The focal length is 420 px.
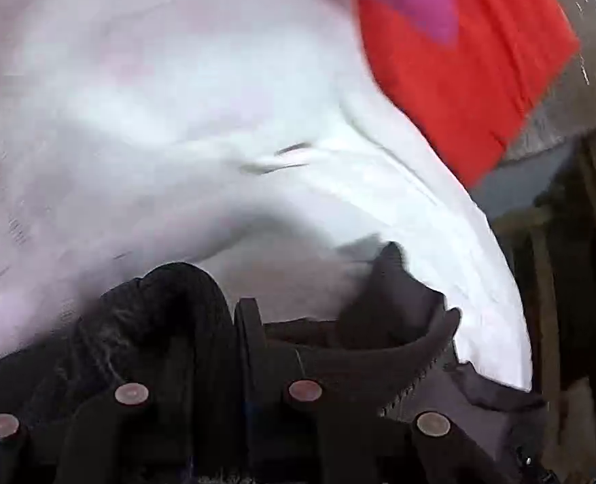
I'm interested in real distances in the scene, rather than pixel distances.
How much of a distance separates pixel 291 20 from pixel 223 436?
225 millimetres

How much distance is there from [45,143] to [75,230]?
0.142ft

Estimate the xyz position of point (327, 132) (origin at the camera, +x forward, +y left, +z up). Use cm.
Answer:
(29.5, -2.3, 7.8)

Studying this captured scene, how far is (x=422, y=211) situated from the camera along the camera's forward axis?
38.3 centimetres

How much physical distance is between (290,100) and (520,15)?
0.50 m

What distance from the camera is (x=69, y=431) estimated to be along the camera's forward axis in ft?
0.20

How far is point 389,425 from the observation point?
0.08 meters

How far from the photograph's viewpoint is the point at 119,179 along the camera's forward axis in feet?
0.56

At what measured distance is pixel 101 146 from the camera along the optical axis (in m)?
0.17

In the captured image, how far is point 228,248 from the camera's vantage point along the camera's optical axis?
199 mm

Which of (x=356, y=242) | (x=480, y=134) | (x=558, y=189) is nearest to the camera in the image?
(x=356, y=242)

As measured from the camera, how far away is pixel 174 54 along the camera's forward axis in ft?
0.64

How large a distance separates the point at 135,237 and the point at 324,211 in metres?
0.13

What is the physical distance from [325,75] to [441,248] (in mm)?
214

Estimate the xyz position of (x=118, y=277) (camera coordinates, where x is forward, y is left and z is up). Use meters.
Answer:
(0.151, 0.069, -0.015)

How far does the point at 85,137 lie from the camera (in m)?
0.17

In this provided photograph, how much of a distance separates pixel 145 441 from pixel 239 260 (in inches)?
5.25

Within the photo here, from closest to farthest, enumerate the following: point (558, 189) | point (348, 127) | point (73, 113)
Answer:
point (73, 113)
point (348, 127)
point (558, 189)

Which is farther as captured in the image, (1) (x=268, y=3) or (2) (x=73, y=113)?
(1) (x=268, y=3)

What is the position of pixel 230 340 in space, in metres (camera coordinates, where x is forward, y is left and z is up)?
(0.107, 0.017, -0.026)

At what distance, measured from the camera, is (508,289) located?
62.8 cm

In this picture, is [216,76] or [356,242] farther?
[356,242]

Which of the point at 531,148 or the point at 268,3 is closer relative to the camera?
the point at 268,3
